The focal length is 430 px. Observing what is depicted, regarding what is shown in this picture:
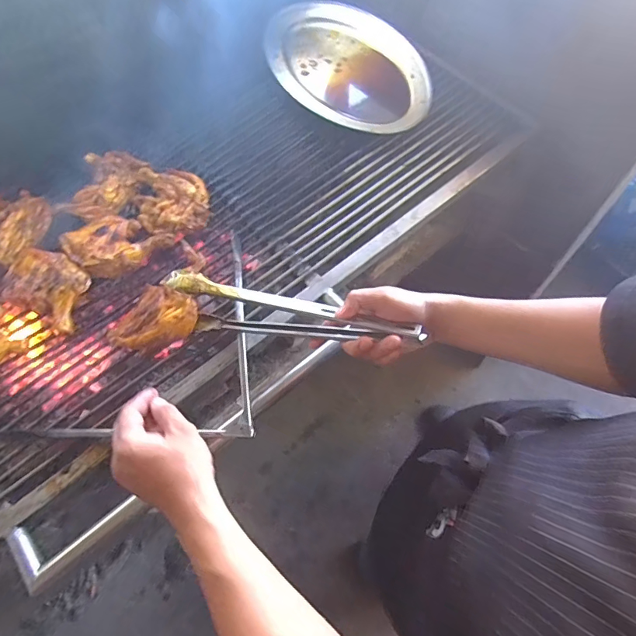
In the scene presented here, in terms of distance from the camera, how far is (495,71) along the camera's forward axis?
783mm

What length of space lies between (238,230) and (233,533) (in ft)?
1.55

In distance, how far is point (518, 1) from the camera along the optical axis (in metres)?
0.62

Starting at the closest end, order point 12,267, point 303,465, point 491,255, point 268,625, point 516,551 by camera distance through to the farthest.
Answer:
point 516,551 < point 268,625 < point 12,267 < point 491,255 < point 303,465

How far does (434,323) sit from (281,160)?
0.44 m

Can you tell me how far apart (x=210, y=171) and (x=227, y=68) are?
166 millimetres

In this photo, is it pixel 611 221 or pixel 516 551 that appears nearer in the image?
pixel 516 551

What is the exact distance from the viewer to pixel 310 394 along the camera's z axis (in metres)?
1.53

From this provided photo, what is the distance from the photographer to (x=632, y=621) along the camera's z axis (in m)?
0.19

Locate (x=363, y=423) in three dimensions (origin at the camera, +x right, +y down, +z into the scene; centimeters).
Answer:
(15.9, 36.4, 148.8)

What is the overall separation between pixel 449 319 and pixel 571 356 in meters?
0.13

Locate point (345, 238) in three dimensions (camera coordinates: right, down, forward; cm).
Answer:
(4.4, -12.8, 69.7)

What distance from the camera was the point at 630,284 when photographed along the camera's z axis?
0.40 metres

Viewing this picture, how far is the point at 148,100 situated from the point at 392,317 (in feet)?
1.81

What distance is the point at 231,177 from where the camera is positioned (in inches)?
30.11

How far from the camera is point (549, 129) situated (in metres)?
0.78

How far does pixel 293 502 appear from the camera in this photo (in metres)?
1.37

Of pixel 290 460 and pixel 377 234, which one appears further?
pixel 290 460

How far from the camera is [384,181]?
746mm

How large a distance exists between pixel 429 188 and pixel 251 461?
1064 millimetres

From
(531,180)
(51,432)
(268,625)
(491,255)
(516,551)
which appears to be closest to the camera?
(516,551)

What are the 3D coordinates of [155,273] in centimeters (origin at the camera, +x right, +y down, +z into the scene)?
(-28.7, -7.8, 77.9)

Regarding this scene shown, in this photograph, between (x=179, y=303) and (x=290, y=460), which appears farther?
(x=290, y=460)
